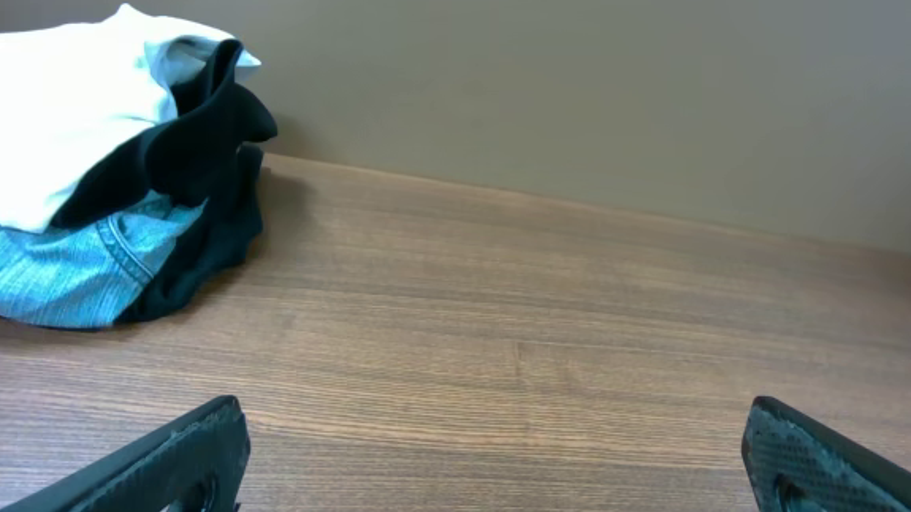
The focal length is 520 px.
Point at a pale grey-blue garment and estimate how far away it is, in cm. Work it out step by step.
Position in the image: (72, 276)
Opposite edges: (91, 225), (110, 322)
Span in the image = sqrt((110 - 91)^2 + (322 - 225)^2) = 99 px
True span ≈ 5.9 cm
Distance = focal length * true span / span in the image = 520 * 5.9 / 99 = 31.0 cm
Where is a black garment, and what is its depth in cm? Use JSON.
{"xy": [170, 160], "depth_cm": 35.8}
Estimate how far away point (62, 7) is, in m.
0.498
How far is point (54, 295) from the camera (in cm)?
29.2
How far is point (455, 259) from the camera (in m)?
0.475
